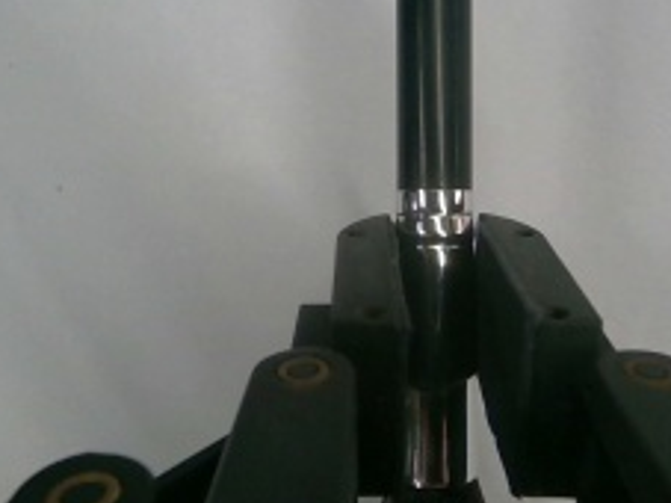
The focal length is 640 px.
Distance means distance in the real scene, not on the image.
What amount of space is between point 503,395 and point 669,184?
0.320 feet

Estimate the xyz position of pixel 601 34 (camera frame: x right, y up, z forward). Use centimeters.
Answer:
(6.6, 5.4, 15.5)

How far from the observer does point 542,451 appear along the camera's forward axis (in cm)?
7.3

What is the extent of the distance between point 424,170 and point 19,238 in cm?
12.7

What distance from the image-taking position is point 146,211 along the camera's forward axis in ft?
0.552

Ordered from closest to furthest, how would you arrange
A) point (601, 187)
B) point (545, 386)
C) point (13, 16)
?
1. point (545, 386)
2. point (601, 187)
3. point (13, 16)

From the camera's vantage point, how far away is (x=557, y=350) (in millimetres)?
71

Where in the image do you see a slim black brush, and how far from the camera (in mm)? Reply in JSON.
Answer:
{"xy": [433, 51], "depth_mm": 86}

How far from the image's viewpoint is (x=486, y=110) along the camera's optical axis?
0.517 ft

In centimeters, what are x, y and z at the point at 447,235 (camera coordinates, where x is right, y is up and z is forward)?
(1.6, 0.2, 9.0)

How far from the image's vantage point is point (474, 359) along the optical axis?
0.092 m

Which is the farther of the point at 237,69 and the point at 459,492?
the point at 237,69

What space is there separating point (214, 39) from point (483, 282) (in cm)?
11.3

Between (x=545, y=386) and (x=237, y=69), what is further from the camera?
(x=237, y=69)

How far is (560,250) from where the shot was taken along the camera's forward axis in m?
0.152

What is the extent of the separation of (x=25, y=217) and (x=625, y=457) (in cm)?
15.9

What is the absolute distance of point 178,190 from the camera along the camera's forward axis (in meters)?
0.168

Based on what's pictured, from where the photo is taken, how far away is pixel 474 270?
0.302 ft
